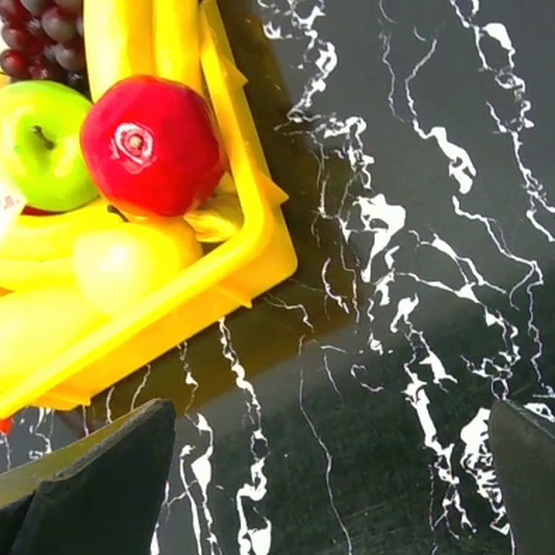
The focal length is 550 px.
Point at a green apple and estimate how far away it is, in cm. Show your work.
Position in the image: (31, 119)
Edges: (33, 80), (41, 209)
Span in pixels = sqrt((41 - 33)^2 + (209 - 80)^2) = 129 px
True span: about 7.9 cm
Depth = focal length * true span / span in pixels = 550 * 7.9 / 129 = 33.7 cm
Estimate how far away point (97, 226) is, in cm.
34.1
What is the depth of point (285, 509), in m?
0.303
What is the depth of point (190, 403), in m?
0.360
